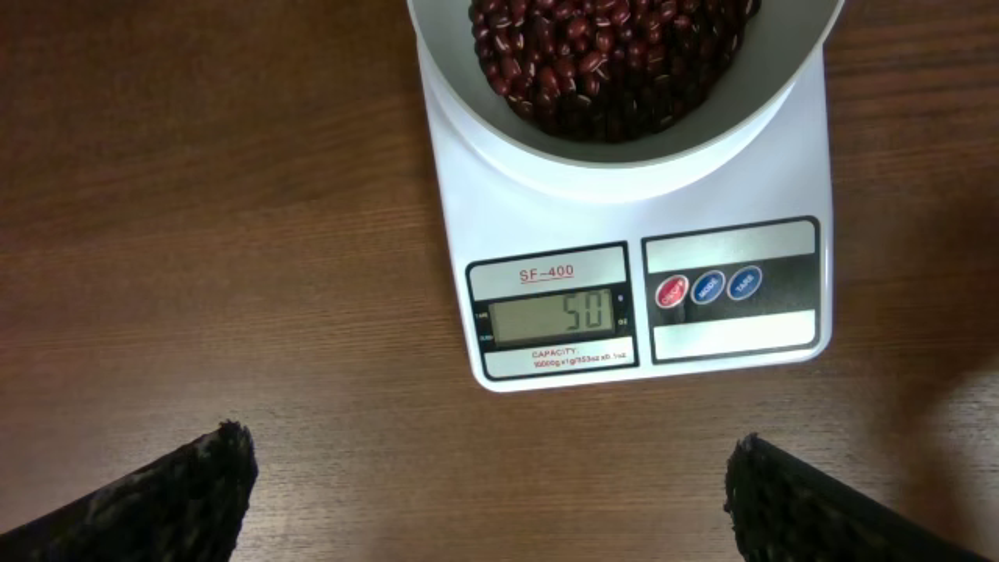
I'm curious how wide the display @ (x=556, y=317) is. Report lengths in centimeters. 2 centimeters.
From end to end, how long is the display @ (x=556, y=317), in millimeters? 52 millimeters.
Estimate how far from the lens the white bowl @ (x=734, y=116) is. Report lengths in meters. 0.14 meters.
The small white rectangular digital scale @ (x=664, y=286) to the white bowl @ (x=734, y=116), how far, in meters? 0.08 meters.
